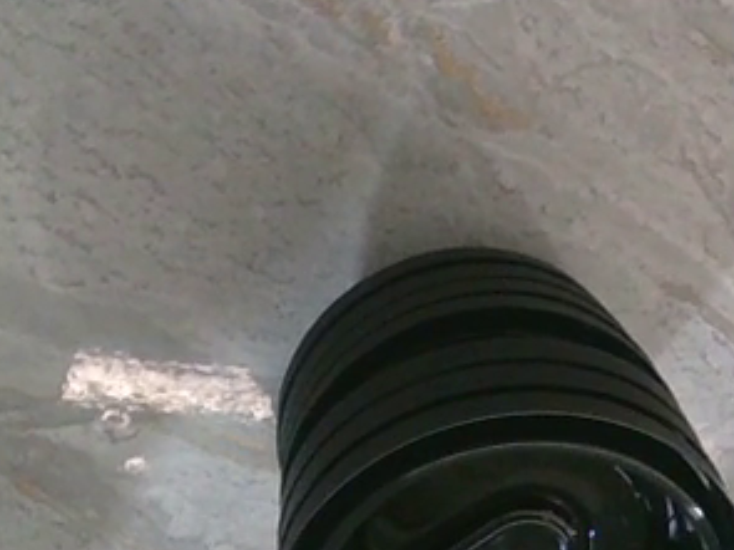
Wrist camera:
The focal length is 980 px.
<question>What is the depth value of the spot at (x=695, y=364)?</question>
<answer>about 26.7 cm</answer>
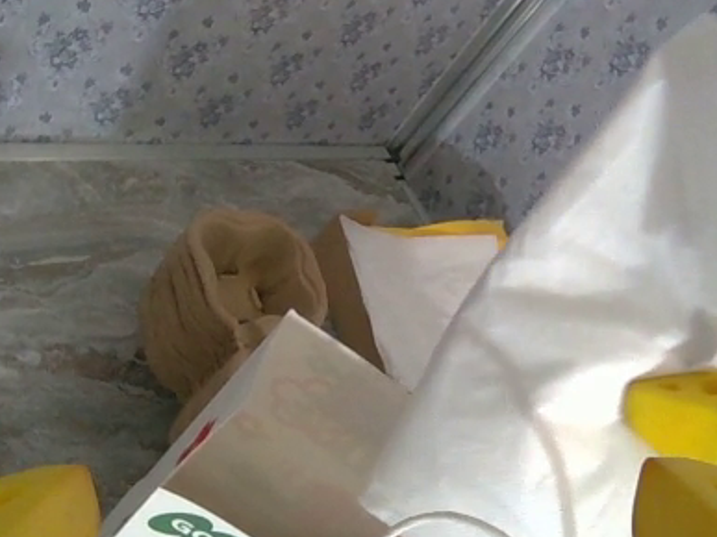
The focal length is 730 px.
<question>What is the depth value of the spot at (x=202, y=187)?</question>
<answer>about 73.6 cm</answer>
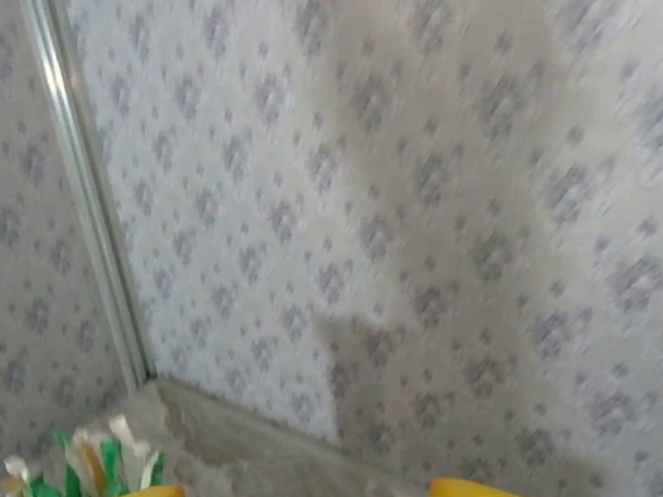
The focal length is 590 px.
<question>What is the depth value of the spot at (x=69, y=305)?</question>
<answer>about 80.7 cm</answer>
